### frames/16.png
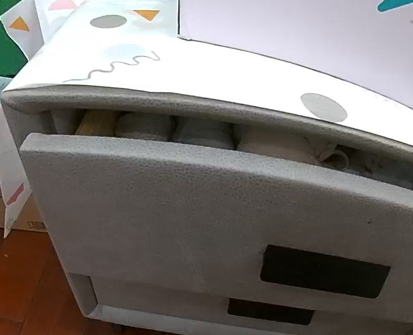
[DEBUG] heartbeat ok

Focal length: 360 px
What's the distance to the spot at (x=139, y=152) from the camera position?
Roughly 21.0 cm
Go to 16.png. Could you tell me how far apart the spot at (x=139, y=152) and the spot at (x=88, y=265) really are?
Roughly 15.0 cm
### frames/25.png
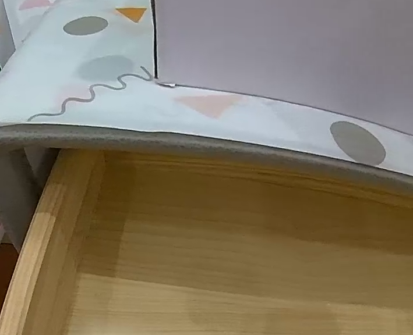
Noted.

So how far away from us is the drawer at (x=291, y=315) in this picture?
Roughly 24.4 cm
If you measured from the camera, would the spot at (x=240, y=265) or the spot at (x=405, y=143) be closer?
The spot at (x=405, y=143)
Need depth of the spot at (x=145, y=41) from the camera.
Roughly 22.1 cm
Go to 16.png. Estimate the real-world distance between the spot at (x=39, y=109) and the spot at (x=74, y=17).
Roughly 13.4 cm
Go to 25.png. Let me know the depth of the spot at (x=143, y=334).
Roughly 22.0 cm
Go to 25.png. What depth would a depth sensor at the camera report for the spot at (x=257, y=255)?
Roughly 27.6 cm
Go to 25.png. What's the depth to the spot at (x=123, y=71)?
Roughly 19.2 cm
